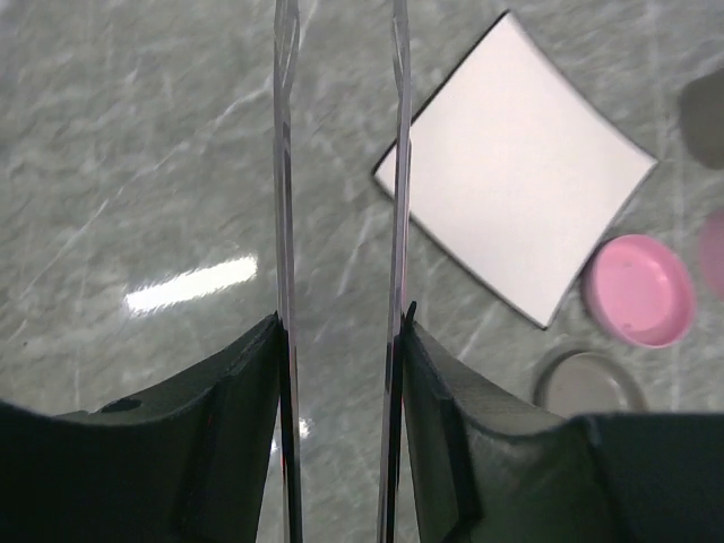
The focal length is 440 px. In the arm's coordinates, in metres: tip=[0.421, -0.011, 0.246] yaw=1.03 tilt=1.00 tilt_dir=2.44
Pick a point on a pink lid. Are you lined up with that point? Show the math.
Pink lid: at (639, 289)
Spot straight below the gripper: (288, 319)
Gap right in the image ≈ 0.354 m
Gap up in the image ≈ 0.034 m
Image right, in the arm's axes = (cos(yaw), sin(yaw)) = (cos(1.03), sin(1.03)) = (0.515, 0.857)
Image up, in the arm's axes = (-sin(yaw), cos(yaw)) = (-0.857, 0.515)
Move = gap right · image right + gap up · image up = 0.354 · (0.515, 0.857) + 0.034 · (-0.857, 0.515) = (0.153, 0.321) m
New position = tip + move = (0.421, -0.011) + (0.153, 0.321) = (0.574, 0.310) m
Distance to move = √(0.153² + 0.321²) = 0.356 m
Lined up (within 0.02 m)? 0.356 ≥ 0.02, so no
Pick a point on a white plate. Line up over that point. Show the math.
White plate: at (515, 158)
Spot straight below the gripper: (288, 319)
Gap right in the image ≈ 0.206 m
Gap up in the image ≈ 0.153 m
Image right, in the arm's axes = (cos(yaw), sin(yaw)) = (cos(1.03), sin(1.03)) = (0.515, 0.857)
Image up, in the arm's axes = (-sin(yaw), cos(yaw)) = (-0.857, 0.515)
Move = gap right · image right + gap up · image up = 0.206 · (0.515, 0.857) + 0.153 · (-0.857, 0.515) = (-0.025, 0.255) m
New position = tip + move = (0.421, -0.011) + (-0.025, 0.255) = (0.396, 0.244) m
Distance to move = √((-0.025)² + 0.255²) = 0.256 m
Lined up before moving (within 0.02 m)? 0.256 ≥ 0.02, so no
